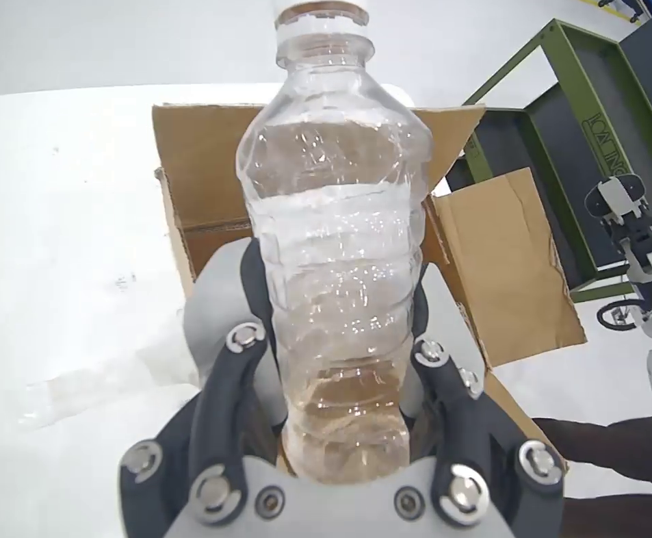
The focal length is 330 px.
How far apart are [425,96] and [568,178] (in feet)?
3.034

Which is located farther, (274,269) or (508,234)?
(508,234)

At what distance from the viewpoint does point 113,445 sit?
1.192 feet

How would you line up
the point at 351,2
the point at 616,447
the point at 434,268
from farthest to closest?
the point at 616,447 > the point at 434,268 > the point at 351,2

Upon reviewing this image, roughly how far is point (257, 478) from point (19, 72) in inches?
58.73

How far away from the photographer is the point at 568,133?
3.400 ft

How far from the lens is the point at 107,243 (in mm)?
415

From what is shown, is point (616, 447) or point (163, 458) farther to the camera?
point (616, 447)

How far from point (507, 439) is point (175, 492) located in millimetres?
75

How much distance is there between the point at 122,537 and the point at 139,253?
0.324 metres

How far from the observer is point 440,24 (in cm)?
192.8

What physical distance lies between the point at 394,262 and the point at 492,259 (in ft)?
1.124

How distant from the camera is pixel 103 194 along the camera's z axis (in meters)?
0.428

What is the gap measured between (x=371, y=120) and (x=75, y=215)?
451 mm

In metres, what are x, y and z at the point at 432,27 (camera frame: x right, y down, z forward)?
(0.638, -1.455, 1.892)

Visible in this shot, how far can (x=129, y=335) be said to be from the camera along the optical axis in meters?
0.398

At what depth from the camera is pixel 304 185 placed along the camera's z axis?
0.100 m

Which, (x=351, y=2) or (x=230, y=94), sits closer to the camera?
(x=351, y=2)

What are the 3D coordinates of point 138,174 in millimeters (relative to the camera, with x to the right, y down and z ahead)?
(-254, -129, 450)

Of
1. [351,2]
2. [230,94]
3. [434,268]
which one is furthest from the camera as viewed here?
[230,94]

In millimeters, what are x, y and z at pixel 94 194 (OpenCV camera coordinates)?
(-297, -96, 424)

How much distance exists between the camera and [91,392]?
36.9cm

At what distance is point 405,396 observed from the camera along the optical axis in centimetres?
9.6
